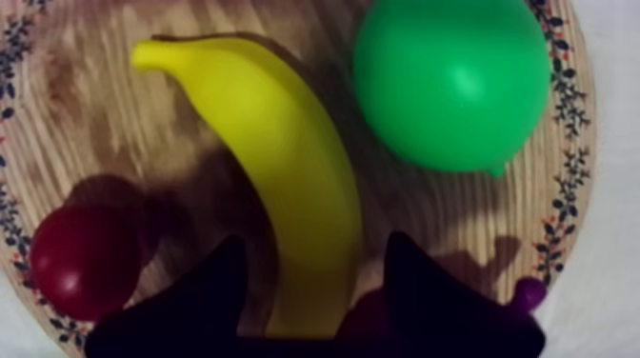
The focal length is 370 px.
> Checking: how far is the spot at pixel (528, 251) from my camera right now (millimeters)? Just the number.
164
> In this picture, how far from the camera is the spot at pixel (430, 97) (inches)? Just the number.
3.6
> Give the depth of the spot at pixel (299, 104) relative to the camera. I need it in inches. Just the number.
4.3
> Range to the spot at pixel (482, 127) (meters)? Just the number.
0.092
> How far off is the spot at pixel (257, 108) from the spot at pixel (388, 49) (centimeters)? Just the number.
4.2
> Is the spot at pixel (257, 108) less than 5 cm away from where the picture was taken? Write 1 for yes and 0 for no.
0
